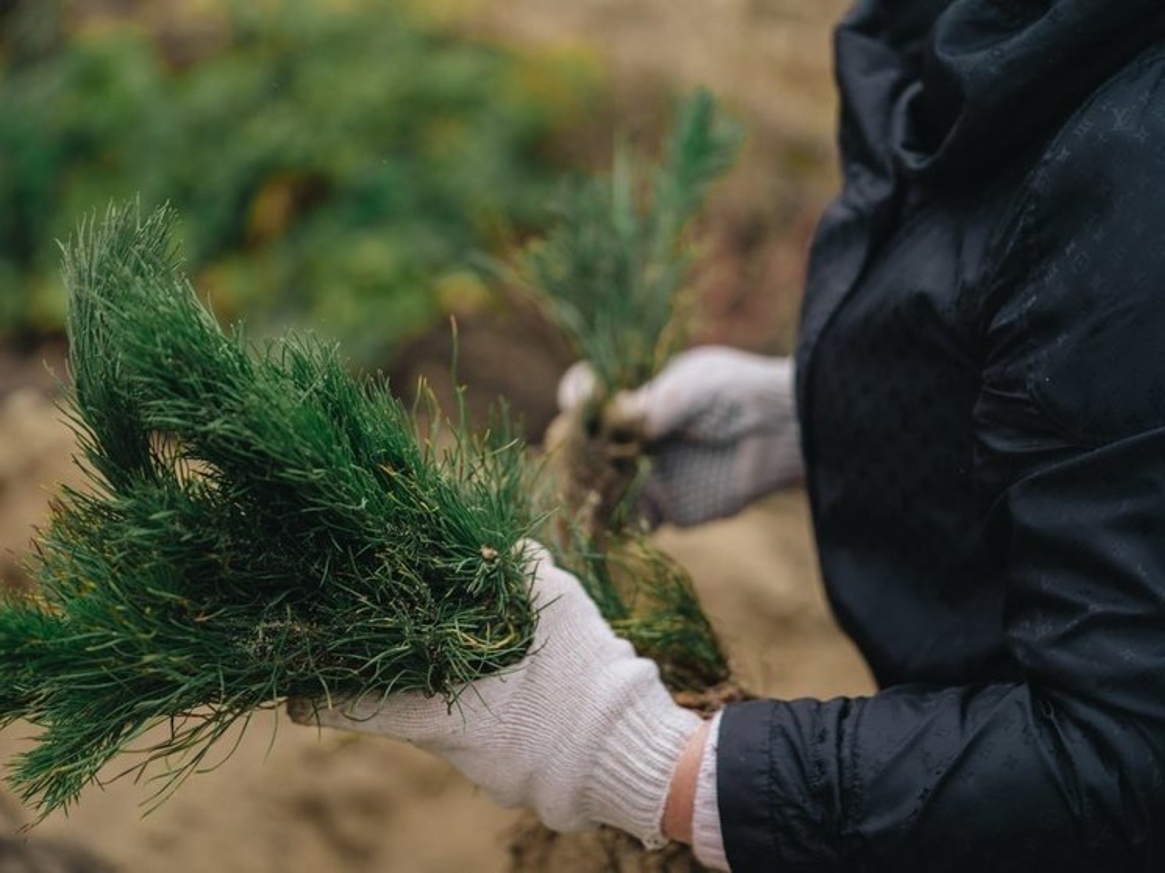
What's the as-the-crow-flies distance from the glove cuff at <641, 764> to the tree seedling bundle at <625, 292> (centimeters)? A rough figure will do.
50cm
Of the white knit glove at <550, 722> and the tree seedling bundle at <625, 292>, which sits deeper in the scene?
The tree seedling bundle
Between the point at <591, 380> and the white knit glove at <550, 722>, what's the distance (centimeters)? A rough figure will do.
46cm
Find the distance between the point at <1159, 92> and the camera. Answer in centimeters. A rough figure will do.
89cm
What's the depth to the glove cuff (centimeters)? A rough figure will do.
96cm
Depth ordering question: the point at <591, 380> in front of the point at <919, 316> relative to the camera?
Nope
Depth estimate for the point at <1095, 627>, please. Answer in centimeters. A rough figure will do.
88cm
